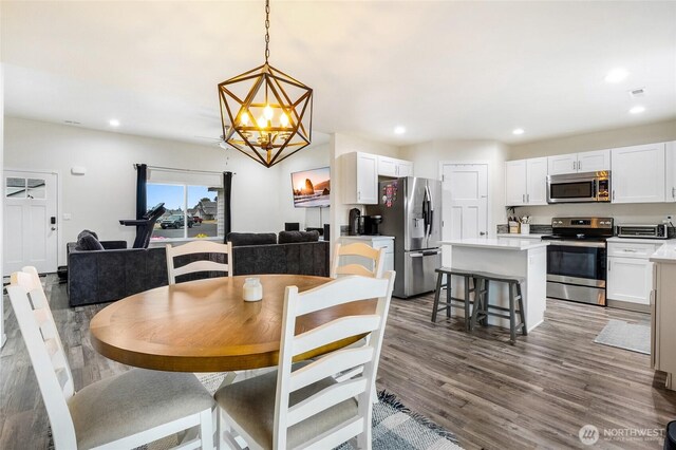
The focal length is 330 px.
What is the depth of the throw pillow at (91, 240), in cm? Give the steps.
Opposite edges: (76, 248), (104, 248)
True span ≈ 36.1 cm
Apparent span = 104 − 76 = 28 px
Distance from the camera = focal length × true span ÷ apparent span = 330 × 36.1 ÷ 28 = 425.5 cm
